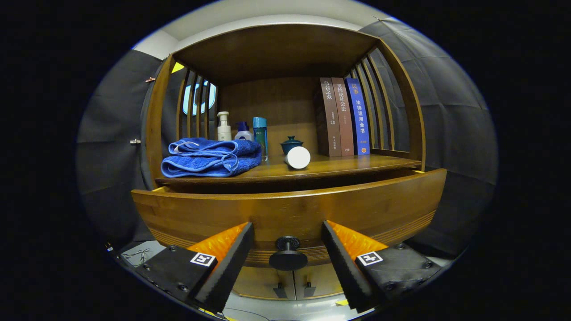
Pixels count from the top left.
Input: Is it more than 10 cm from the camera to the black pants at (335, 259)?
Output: I can't find the black pants in this picture.
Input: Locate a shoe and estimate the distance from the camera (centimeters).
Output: I can't answer that: there isn't a shoe in the photo.
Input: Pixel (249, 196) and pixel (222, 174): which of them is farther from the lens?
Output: pixel (222, 174)
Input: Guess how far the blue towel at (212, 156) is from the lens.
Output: 21.6 cm
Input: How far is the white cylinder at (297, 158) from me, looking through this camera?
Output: 22.9 cm
